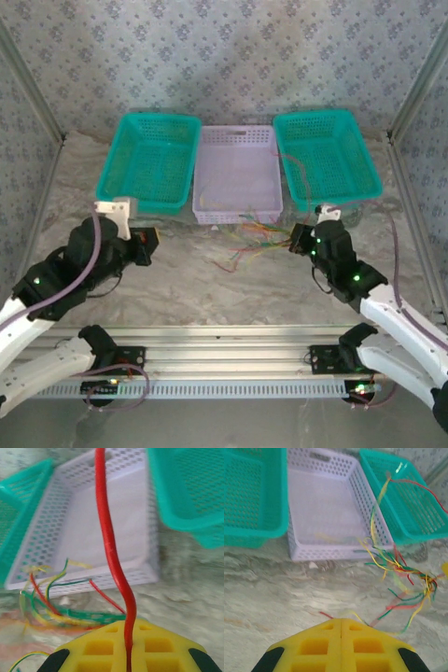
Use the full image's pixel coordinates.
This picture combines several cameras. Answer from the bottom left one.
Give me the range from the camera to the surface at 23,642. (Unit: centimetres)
34.8 centimetres.
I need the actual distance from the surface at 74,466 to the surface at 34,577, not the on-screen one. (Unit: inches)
10.9 inches.
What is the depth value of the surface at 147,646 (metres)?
0.070 metres.
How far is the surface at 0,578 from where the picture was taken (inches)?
13.7 inches.
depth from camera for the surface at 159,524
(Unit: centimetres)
32.8 centimetres.
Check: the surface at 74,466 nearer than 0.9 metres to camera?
Yes.
